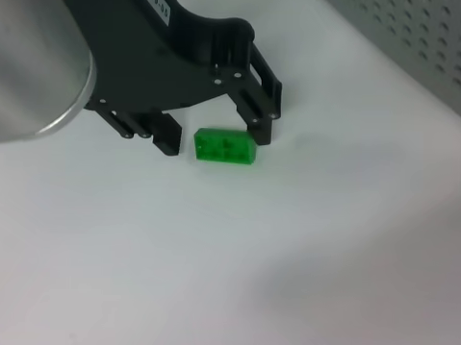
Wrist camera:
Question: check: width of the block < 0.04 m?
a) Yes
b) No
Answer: a)

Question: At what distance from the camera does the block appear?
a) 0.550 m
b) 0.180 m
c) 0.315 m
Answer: c)

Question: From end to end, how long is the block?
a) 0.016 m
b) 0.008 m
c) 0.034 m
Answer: c)

